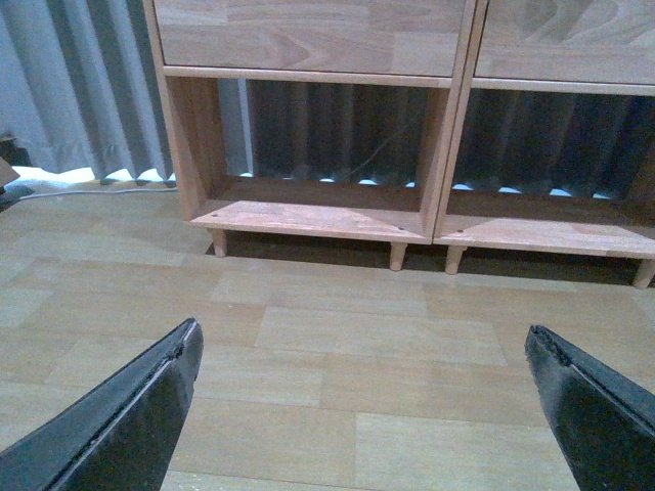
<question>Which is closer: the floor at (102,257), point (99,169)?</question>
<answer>That's the floor at (102,257).</answer>
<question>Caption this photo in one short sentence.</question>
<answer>Empty wooden shelving units stand on a wood floor in front of a long curtain, seen between two dark gripper fingers.</answer>
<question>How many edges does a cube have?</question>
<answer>Twelve edges</answer>
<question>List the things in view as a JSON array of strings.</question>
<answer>["wooden floor", "wooden shelving units", "curtain", "white cable", "black gripper fingers"]</answer>
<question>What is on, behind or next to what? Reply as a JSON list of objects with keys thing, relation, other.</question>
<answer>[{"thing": "shelving units", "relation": "on", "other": "floor"}, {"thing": "curtain", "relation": "behind", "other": "shelving units"}, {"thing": "left shelving unit", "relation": "next to", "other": "right shelving unit"}]</answer>
